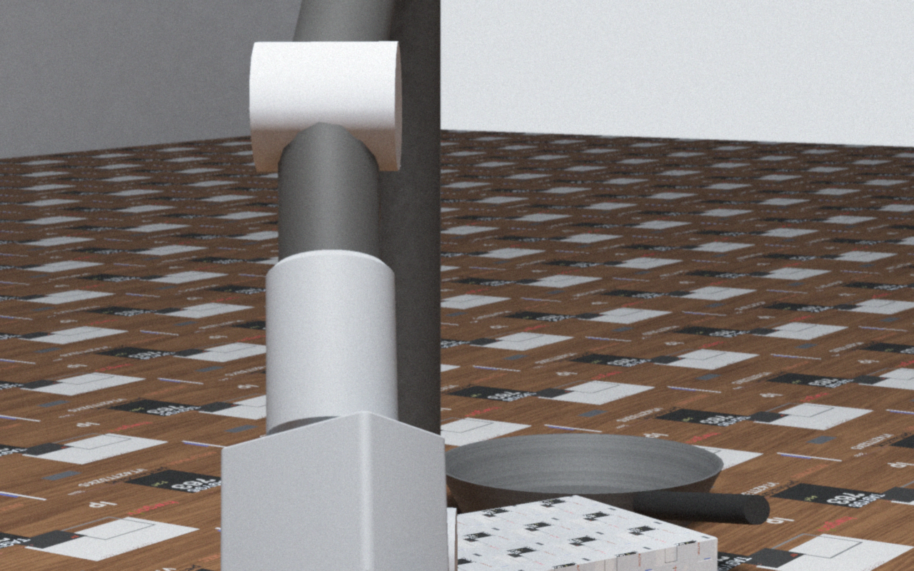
Prompt: Nearer to camera: the pan at (598,475), or the spot at pixel (468,514)? Answer in a sentence.
Response: The nearer to the camera, of the pan at (598,475) and the spot at pixel (468,514), is the spot at pixel (468,514).

Prompt: Depth reading at the spot at pixel (373,336)? Answer in a sentence.
Response: The distance from the camera to the spot at pixel (373,336) is 0.84 meters.

Prompt: How far do you reckon the spot at pixel (373,336) is from the pan at (598,475)? Answer in a sentence.
Response: In the real scene, the spot at pixel (373,336) and the pan at (598,475) are separated by 1.16 meters, point to point.

Prompt: From where this photo was taken, how far away is the spot at pixel (255,522)? Answer in a sentence.
Response: Seen from the camera, the spot at pixel (255,522) lies at a depth of 0.83 meters.

Prompt: How far is the spot at pixel (494,450) from where the picture was taken? Answer in a sentence.
Response: The spot at pixel (494,450) lies at roughly 1.97 meters from the camera.

Prompt: The spot at pixel (525,512) and the spot at pixel (792,353): distance? Answer in a sentence.
Response: The real-world distance between the spot at pixel (525,512) and the spot at pixel (792,353) is approximately 1.12 meters.

Prompt: How far does the camera sit from the spot at pixel (617,422)? Answer in a sentence.
Response: The spot at pixel (617,422) appears at a camera distance of 2.28 meters.

Prompt: I'd like to know the distance between the spot at pixel (255,522) and the spot at pixel (617,422). Answer in a sentence.
Response: In the real scene, the spot at pixel (255,522) and the spot at pixel (617,422) are separated by 1.47 meters, point to point.

